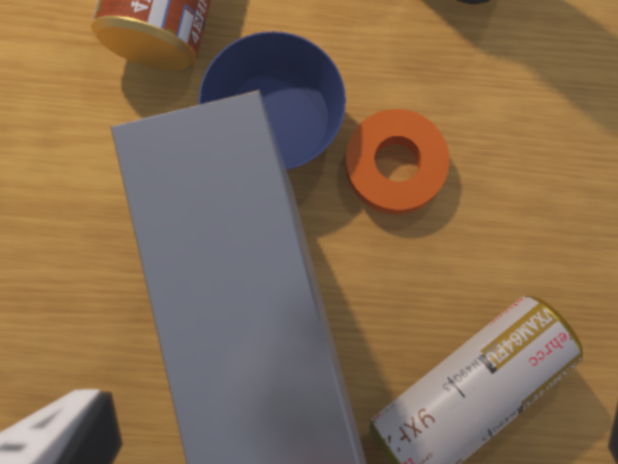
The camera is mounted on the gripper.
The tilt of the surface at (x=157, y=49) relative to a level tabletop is 90 deg.
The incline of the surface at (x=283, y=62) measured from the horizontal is 69 deg.
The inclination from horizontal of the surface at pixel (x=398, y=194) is 0 deg.
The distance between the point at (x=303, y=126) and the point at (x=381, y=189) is 7.2 centimeters.
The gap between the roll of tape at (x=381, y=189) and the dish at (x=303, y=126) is 1.2 centimeters.
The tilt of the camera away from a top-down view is 9 deg.
